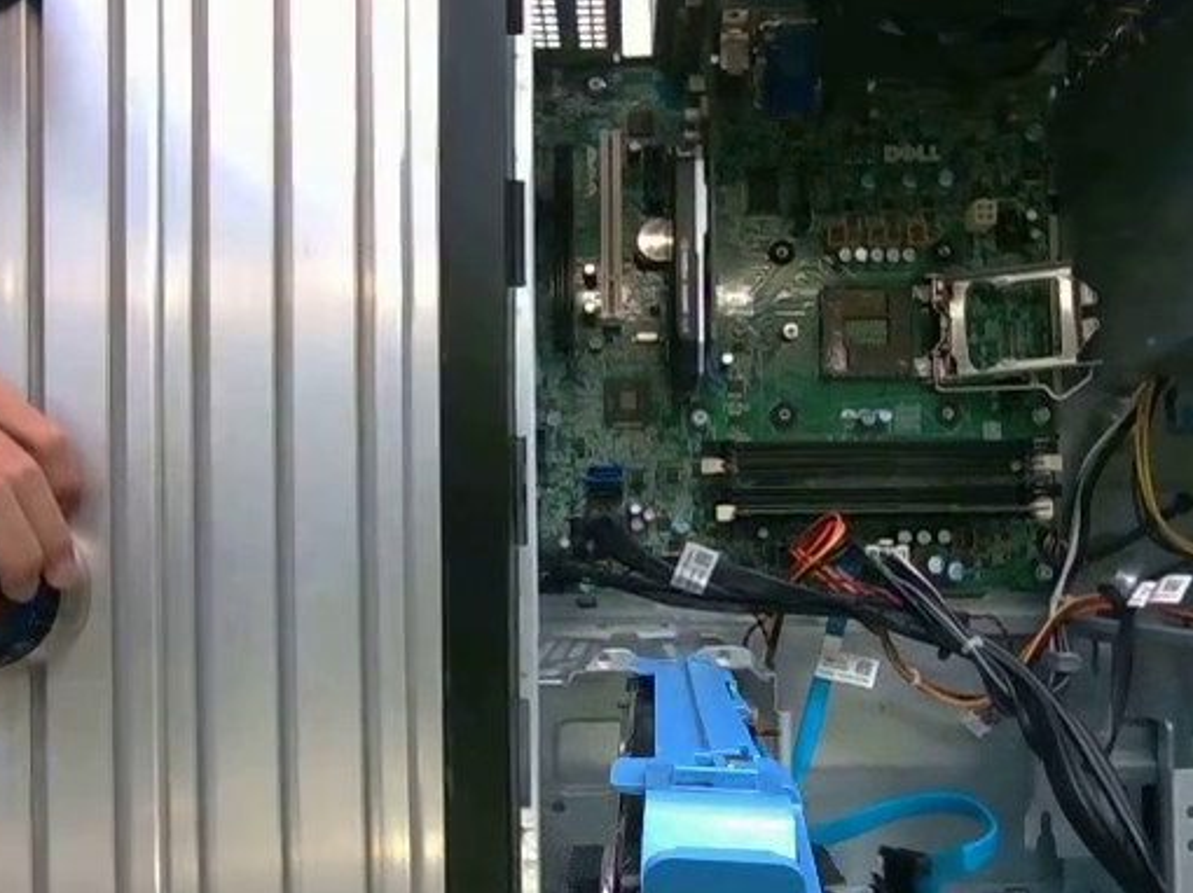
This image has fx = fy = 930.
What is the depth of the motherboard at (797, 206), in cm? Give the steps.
Real size ≈ 21.5 cm
Opposite edges: (797, 29), (797, 529)
Size in pixels = 529 − 29 = 500 px
Distance from the camera = focal length × real size ÷ size in pixels = 930 × 21.5 ÷ 500 = 40.0 cm
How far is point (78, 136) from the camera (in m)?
0.44
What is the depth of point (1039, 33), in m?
0.35
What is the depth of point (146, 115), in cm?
44.1
